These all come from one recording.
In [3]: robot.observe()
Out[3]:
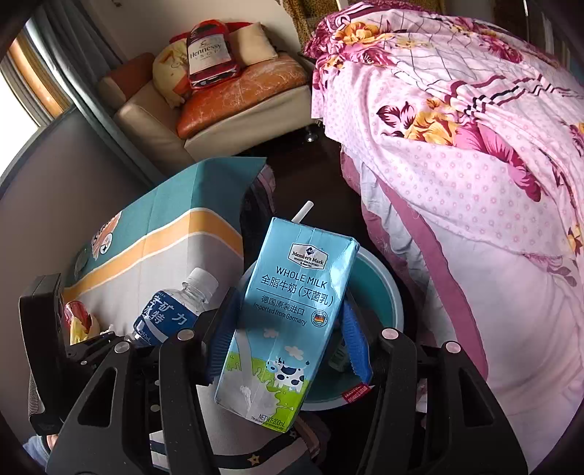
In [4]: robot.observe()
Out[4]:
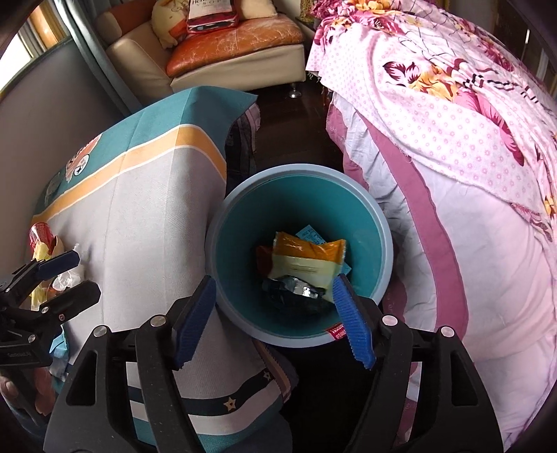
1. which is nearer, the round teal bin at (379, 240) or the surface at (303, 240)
The round teal bin at (379, 240).
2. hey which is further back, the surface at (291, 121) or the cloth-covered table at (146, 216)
The surface at (291, 121), I'd say.
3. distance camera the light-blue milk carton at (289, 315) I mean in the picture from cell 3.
The light-blue milk carton at (289, 315) sits about 0.106 metres away.
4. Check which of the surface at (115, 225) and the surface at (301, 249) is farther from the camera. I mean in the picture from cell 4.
Farther: the surface at (301, 249)
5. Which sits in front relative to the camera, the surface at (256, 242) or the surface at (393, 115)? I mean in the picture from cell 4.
It looks like the surface at (393, 115) is nearer.
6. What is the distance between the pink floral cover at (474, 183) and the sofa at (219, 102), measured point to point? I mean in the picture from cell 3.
They're about 0.987 metres apart.
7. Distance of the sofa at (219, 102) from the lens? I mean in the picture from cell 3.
The depth is 0.829 metres.
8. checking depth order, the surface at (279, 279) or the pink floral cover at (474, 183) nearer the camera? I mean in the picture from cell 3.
I'd say the surface at (279, 279).
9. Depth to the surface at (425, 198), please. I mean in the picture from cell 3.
Roughly 0.219 metres.
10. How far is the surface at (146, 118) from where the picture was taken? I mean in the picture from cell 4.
The camera is 0.332 metres from the surface at (146, 118).
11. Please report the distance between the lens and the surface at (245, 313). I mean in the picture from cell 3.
Roughly 0.109 metres.
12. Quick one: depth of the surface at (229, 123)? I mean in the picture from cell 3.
Roughly 0.874 metres.
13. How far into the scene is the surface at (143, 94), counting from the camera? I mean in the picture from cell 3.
Its depth is about 0.763 metres.
